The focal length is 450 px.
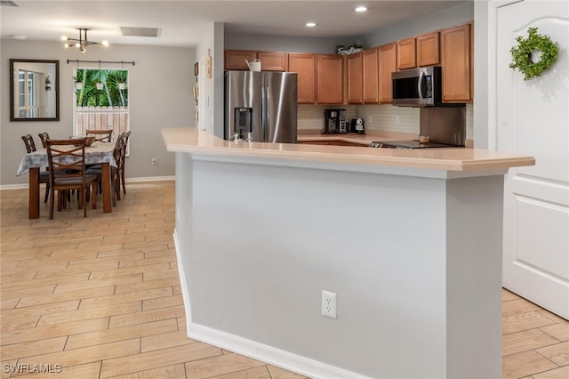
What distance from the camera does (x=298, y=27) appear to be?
593 centimetres

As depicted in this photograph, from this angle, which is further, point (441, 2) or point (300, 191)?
point (441, 2)

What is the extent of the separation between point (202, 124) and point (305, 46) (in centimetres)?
210

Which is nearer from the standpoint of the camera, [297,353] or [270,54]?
[297,353]

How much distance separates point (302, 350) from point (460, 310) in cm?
77

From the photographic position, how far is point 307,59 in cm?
646

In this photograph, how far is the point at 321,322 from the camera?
2021mm

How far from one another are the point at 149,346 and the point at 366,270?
130 cm

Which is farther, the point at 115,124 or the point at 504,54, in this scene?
the point at 115,124

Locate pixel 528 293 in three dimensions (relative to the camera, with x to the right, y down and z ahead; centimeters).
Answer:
(166, 70, 303)

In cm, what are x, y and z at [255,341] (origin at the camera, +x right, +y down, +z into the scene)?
(-15, 77, 226)

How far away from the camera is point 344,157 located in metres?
1.73

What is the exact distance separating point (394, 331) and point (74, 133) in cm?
752

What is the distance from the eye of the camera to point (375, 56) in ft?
19.2

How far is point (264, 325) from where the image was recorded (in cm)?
221

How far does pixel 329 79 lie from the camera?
21.5 ft

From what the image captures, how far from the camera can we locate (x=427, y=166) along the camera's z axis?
1.52m

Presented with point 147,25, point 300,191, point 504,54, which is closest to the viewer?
point 300,191

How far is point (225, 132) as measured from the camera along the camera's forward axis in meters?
5.94

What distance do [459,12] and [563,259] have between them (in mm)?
3090

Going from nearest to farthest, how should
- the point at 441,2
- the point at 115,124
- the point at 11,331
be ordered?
1. the point at 11,331
2. the point at 441,2
3. the point at 115,124

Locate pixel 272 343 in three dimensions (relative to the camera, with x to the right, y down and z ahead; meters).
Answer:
(-0.06, 0.76, 2.20)

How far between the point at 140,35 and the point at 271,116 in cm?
251
